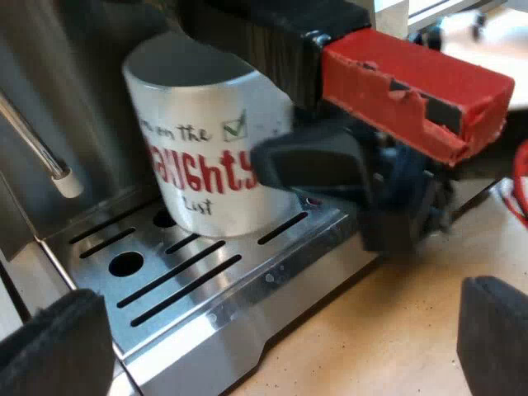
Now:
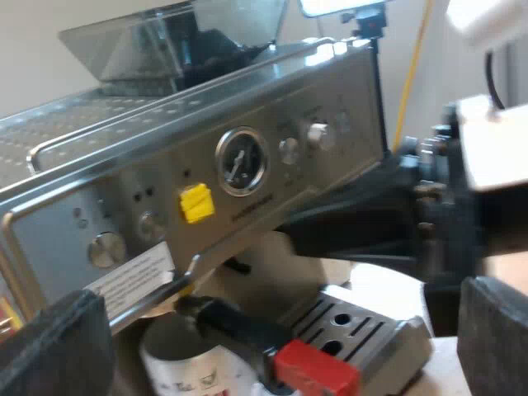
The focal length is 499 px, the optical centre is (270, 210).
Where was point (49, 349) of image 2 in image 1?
on the gripper
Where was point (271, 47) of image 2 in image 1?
out of view
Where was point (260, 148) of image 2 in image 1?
out of view
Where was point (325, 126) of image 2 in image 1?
out of view
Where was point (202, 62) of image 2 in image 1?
out of view
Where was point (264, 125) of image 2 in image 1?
out of view
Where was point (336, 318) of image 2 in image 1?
hidden
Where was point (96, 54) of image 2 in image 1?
out of view
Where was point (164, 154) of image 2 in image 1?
out of view
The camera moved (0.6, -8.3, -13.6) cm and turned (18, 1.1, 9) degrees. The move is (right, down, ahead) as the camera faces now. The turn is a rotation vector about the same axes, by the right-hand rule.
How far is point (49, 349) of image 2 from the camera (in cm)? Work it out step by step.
Same point in image 1: it moves with the camera, so can't triangulate
Estimated depth ≈ 9.4 cm
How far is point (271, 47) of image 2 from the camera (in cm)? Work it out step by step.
Same point in image 1: out of view, so can't triangulate
Estimated depth ≈ 41.2 cm
